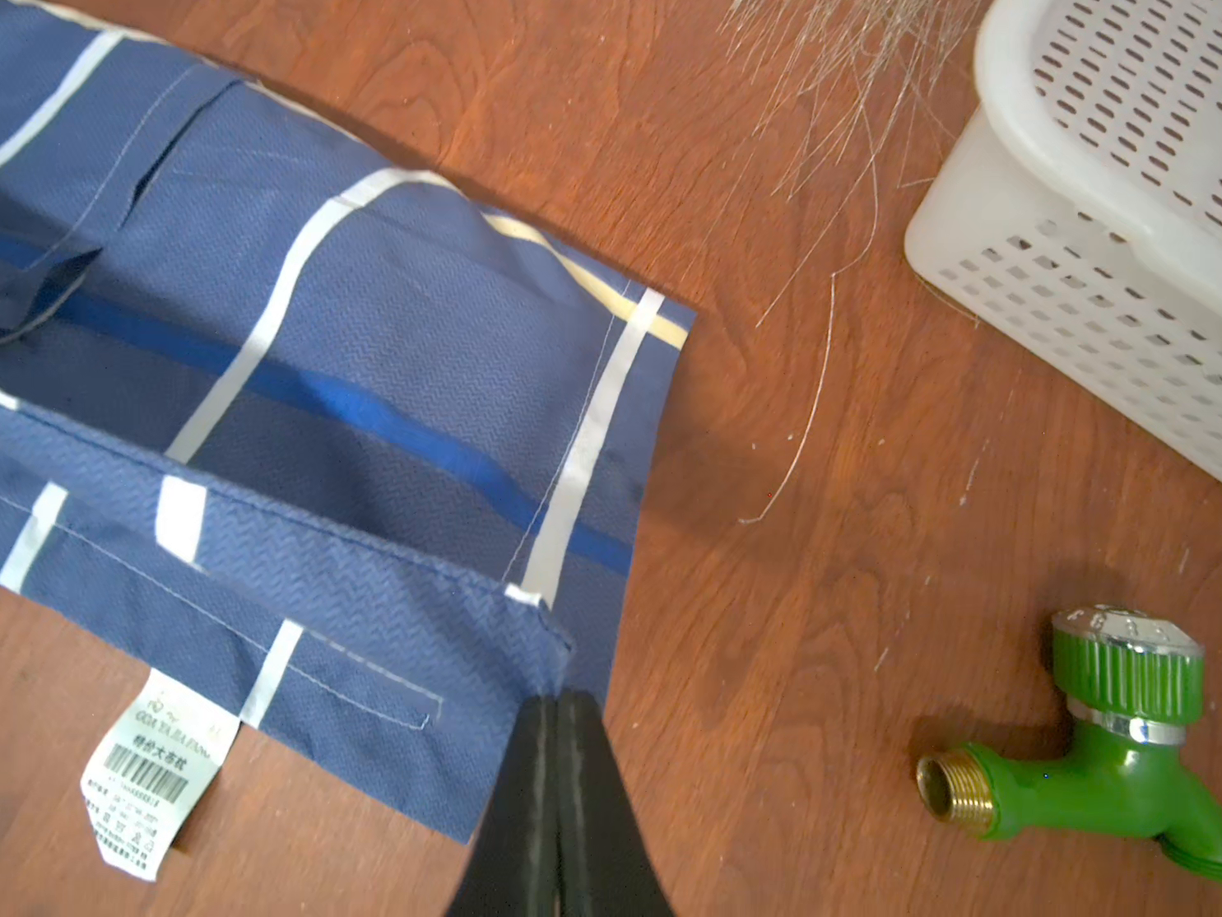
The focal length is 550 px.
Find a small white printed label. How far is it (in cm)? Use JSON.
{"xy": [162, 750], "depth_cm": 19.8}
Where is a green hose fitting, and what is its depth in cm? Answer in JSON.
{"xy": [1127, 664], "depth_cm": 18.5}
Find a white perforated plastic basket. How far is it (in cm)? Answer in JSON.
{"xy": [1144, 219], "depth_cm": 14.3}
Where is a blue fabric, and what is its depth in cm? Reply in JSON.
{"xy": [85, 290], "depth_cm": 20.9}
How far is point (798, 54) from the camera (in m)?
0.27
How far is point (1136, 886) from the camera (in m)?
0.20
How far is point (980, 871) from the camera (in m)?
0.20
